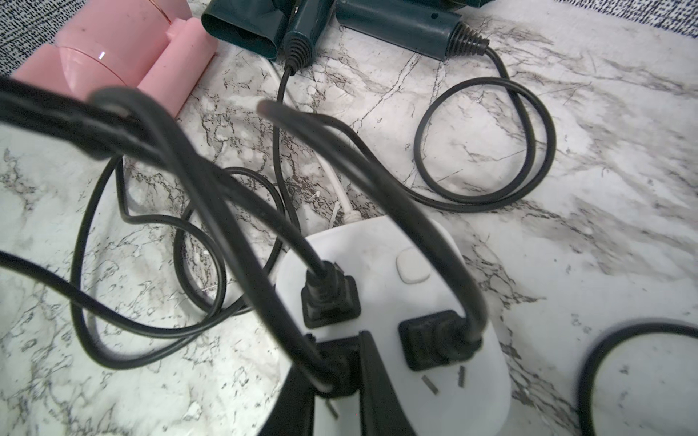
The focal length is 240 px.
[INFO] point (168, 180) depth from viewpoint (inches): 7.7
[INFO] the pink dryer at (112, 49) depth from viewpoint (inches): 8.0
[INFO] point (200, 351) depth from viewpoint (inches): 5.5
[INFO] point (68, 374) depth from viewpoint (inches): 5.7
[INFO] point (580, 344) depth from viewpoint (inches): 4.8
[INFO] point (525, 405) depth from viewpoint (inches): 4.6
